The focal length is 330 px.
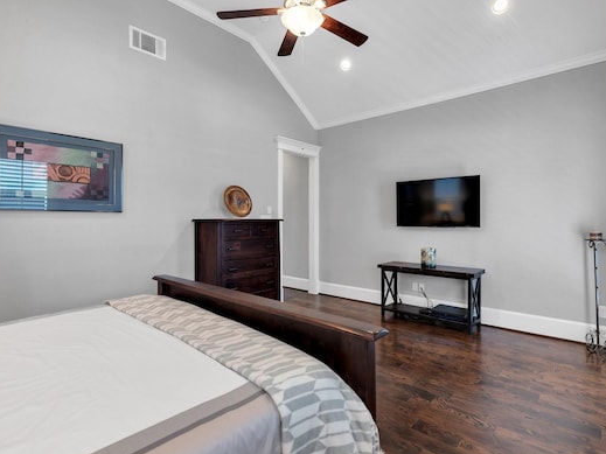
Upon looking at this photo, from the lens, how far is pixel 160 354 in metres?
1.41

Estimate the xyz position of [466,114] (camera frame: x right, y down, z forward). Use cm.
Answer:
(200, -136, 399)

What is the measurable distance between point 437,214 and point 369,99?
1.89 meters

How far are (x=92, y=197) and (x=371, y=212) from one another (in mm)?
3478

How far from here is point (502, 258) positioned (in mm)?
3751

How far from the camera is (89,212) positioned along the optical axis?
10.0ft

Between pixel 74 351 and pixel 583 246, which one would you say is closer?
pixel 74 351

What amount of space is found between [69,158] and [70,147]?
0.30ft

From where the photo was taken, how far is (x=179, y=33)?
3713 mm

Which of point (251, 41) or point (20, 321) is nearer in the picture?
point (20, 321)

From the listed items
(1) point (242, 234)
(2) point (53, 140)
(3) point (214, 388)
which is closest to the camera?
(3) point (214, 388)

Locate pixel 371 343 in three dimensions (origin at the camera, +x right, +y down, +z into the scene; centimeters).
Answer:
(28, 47, 132)

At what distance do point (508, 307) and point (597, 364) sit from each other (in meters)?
1.01

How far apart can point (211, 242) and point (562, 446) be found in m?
3.19

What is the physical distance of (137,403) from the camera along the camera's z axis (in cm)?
105

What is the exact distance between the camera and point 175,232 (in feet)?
12.1

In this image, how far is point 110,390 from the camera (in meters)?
1.13

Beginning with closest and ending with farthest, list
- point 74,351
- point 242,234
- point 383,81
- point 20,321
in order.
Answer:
point 74,351 < point 20,321 < point 242,234 < point 383,81

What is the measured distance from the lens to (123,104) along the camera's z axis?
329 cm

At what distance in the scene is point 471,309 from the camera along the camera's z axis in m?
3.57

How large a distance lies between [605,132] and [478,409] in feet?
9.60

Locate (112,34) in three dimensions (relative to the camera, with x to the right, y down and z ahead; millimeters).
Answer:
(-1790, -1818, 3234)
